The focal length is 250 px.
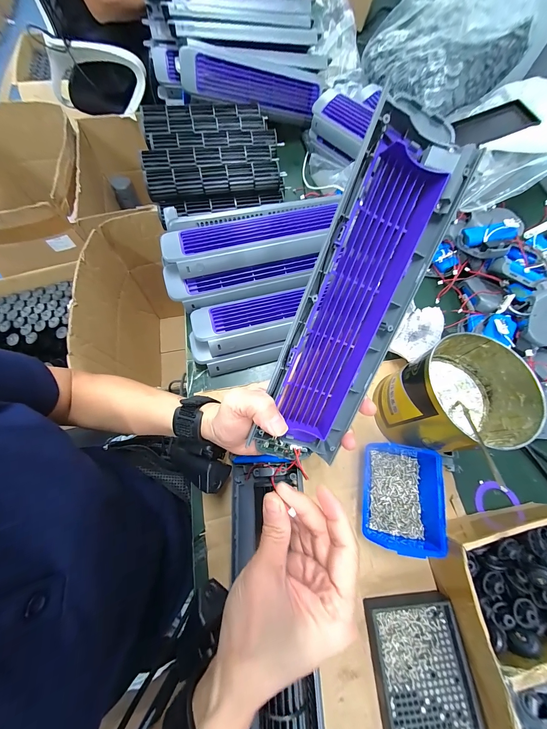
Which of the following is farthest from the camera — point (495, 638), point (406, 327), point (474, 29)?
point (474, 29)

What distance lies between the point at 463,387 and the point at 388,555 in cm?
22.9

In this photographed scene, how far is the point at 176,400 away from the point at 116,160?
1.144 m

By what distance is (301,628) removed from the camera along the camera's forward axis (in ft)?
0.486

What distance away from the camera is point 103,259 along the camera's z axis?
0.745 m

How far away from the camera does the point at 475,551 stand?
26.1cm

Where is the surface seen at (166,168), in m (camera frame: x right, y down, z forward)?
(-0.180, -0.329, 0.422)

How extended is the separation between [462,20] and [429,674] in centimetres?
96.5

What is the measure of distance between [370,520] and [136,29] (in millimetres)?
1303

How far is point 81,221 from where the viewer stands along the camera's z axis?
2.305 ft

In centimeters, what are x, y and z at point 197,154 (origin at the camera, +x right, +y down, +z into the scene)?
(-13.3, -36.8, 44.1)

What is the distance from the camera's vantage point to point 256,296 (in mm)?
386

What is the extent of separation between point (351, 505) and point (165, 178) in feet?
1.896

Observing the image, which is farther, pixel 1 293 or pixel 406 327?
pixel 1 293

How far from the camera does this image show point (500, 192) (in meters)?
0.452

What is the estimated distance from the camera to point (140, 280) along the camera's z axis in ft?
3.057

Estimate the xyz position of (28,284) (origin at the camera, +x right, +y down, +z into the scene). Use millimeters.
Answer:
(-879, -286, 905)

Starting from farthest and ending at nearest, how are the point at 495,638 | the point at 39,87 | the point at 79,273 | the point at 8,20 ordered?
the point at 8,20 → the point at 39,87 → the point at 79,273 → the point at 495,638

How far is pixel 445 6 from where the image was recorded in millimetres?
448

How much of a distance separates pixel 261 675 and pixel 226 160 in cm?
61.0

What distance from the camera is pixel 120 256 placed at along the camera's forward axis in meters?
0.819

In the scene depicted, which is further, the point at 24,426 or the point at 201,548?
the point at 201,548

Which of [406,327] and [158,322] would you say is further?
[158,322]
